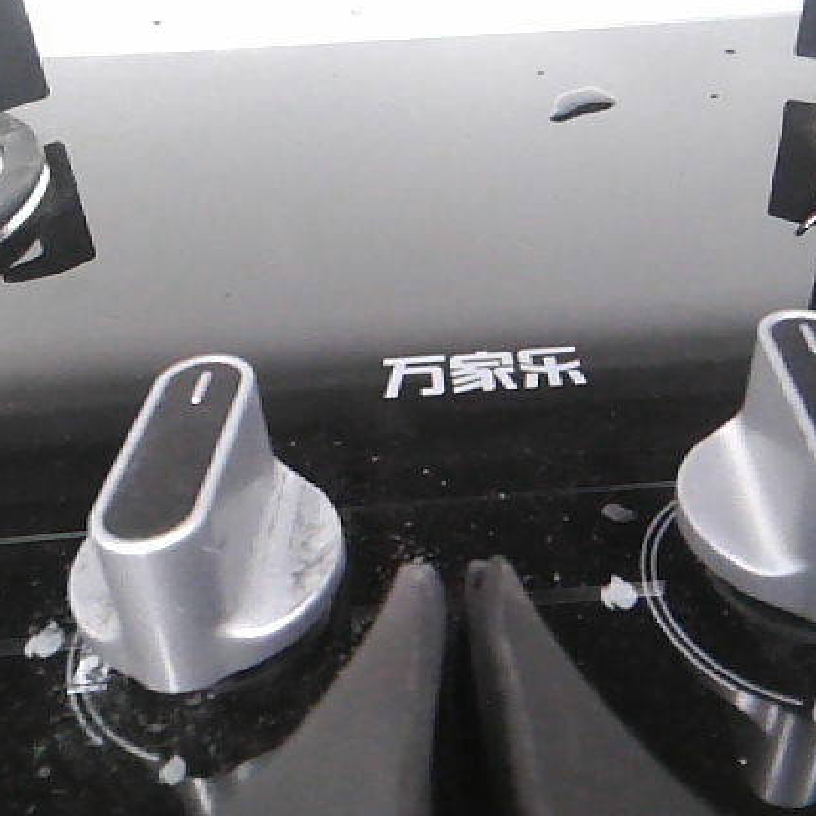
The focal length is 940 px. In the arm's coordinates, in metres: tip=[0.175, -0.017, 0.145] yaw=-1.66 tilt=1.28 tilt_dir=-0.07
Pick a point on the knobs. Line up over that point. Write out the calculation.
Knobs: at (209, 520)
Going straight down, the gripper lands at: (460, 793)
Error right in the picture ≈ -0.034 m
Error up in the picture ≈ 0.016 m
Picture right, in the arm's axes = (cos(yaw), sin(yaw)) = (cos(-1.66), sin(-1.66)) = (-0.089, -0.996)
Picture up, in the arm's axes = (-sin(yaw), cos(yaw)) = (0.996, -0.089)
Move = error right × picture right + error up × picture up = -0.034 × (-0.089, -0.996) + 0.016 × (0.996, -0.089) = (0.019, 0.032) m
Goal = tip + move = (0.175, -0.017) + (0.019, 0.032) = (0.194, 0.015) m
Distance to move = √(0.019² + 0.032²) = 0.037 m
Lined up before the move (within 0.02 m)? 0.037 ≥ 0.02, so no
